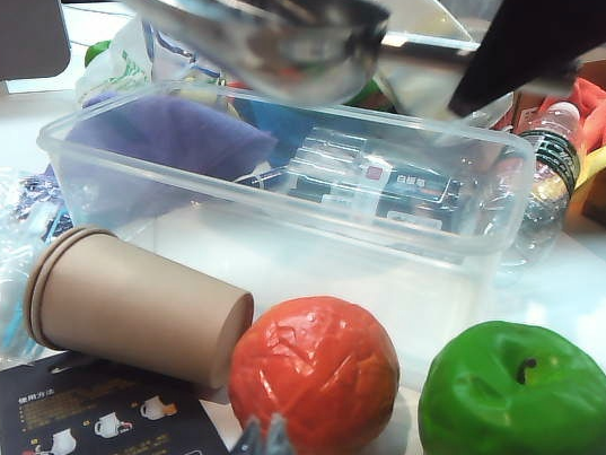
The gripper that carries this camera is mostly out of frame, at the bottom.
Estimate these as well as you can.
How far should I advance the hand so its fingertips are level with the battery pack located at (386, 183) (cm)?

33.2 centimetres

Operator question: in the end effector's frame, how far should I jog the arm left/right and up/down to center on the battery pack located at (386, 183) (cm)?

6.4 centimetres right and 8.6 centimetres down

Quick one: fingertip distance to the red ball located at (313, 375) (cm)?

11.3 centimetres

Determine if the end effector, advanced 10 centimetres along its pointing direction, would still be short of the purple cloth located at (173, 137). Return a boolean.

true

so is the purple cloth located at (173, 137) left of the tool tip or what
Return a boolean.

true

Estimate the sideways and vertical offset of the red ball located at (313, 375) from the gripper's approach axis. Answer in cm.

0.7 centimetres right and 6.8 centimetres down

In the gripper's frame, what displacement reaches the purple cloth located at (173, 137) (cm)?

11.2 centimetres left, 5.2 centimetres down and 34.6 centimetres forward

